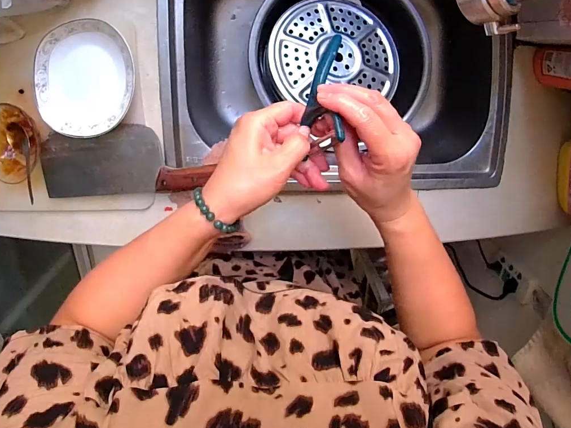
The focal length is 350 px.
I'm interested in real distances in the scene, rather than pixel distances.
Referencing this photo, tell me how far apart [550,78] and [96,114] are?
0.70 metres

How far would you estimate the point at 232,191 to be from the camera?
0.28m

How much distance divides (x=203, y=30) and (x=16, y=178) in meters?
0.39

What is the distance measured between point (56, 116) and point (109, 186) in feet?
0.43

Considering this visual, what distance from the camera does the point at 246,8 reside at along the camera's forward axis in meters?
0.54

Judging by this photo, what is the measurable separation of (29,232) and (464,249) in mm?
1244

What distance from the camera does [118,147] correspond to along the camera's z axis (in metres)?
0.43

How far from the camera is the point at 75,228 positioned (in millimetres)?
501

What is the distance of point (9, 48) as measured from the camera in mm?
366

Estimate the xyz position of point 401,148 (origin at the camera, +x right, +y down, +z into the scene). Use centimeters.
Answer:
(9.1, -4.9, 25.8)

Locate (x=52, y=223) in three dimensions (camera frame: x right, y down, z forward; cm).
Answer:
(-39.0, 2.7, 49.5)

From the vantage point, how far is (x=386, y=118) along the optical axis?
262 millimetres

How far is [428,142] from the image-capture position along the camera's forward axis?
0.61 m

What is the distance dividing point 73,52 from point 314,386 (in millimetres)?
478

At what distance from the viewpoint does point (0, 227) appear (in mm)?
492

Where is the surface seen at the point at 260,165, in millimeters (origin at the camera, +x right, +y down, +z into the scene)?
(-20, -40, 281)

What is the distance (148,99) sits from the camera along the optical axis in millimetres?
426

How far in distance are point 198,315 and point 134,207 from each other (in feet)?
0.92
